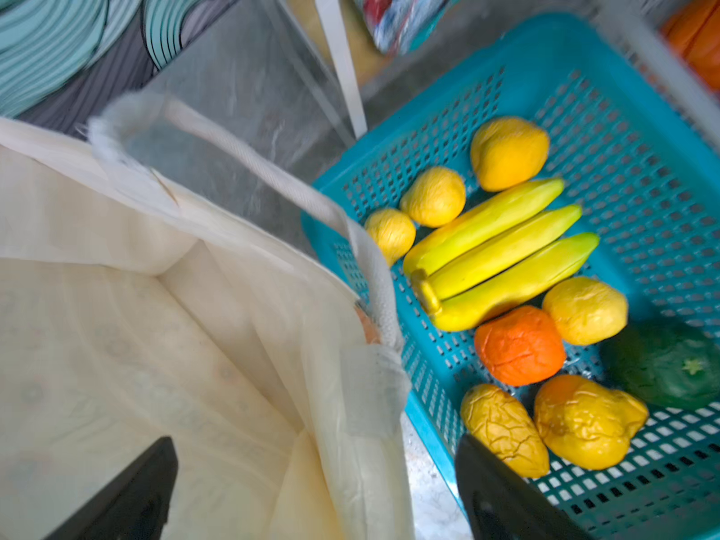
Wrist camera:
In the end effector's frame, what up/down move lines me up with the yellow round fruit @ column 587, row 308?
down: 4.7 centimeters

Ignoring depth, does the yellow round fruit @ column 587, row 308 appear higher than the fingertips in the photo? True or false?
true

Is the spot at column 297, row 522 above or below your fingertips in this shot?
below

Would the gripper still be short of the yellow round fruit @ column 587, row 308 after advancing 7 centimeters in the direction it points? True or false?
true

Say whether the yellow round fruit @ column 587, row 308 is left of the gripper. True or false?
false

